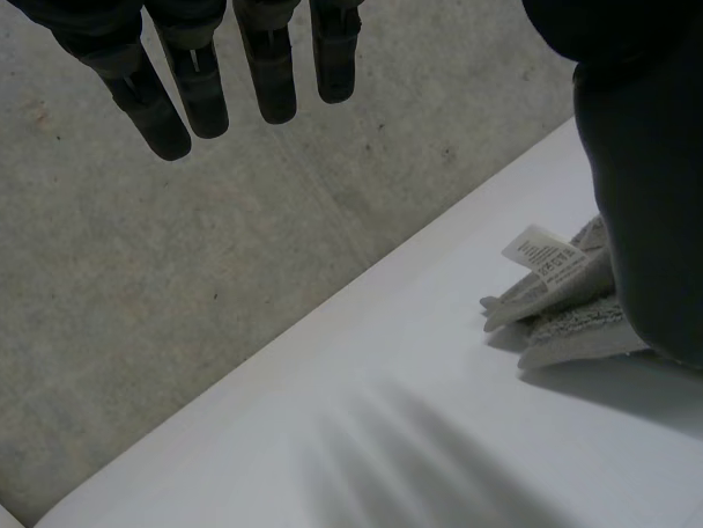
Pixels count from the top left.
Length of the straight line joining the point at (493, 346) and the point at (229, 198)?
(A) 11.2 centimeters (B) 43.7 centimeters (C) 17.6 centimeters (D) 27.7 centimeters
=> B
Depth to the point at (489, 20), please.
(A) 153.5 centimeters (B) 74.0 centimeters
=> B
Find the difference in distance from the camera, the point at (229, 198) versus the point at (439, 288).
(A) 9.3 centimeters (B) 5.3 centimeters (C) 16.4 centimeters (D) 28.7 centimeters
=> C
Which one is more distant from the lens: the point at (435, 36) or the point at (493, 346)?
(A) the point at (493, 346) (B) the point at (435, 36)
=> B
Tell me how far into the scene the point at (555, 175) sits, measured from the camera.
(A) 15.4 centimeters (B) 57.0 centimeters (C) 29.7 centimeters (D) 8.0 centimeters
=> B
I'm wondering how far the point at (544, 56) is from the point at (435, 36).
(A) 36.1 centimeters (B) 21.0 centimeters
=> B
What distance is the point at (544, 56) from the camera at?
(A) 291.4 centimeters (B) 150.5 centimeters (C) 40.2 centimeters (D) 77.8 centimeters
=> D
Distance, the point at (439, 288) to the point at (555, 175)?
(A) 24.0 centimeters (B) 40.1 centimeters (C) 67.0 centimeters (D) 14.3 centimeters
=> A
